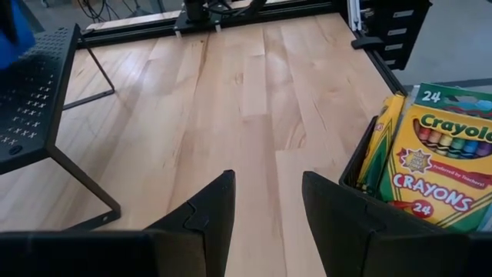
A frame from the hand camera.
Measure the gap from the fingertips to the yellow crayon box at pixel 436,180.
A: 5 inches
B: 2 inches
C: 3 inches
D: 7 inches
D: 7 inches
